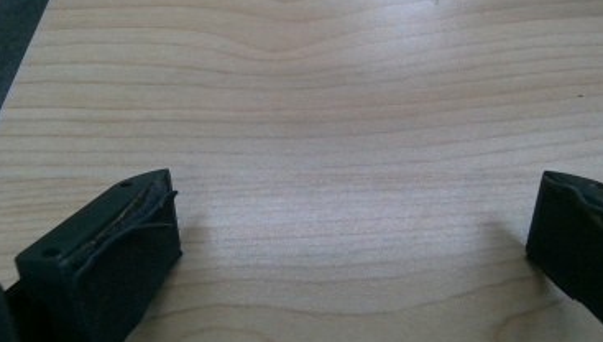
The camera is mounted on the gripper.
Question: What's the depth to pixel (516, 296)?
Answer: roughly 3.6 in

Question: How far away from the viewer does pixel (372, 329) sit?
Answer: roughly 3.5 in

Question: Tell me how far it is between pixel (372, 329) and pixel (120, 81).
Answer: roughly 4.6 in

